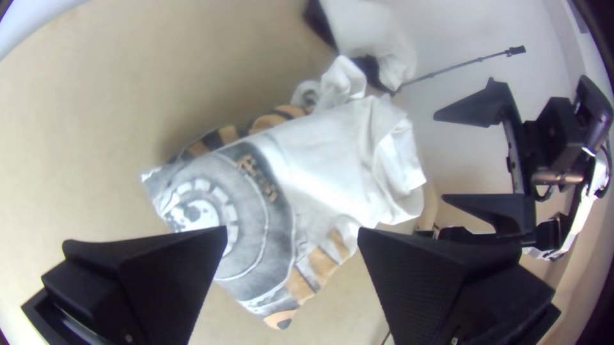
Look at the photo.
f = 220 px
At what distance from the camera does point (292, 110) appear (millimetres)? about 223 millimetres
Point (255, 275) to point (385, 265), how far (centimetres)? about 10.9 centimetres
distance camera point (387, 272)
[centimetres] about 7.8 centimetres
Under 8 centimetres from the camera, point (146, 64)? no
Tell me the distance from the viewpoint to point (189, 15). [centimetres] about 19.8 centimetres
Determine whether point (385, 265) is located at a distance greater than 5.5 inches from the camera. no
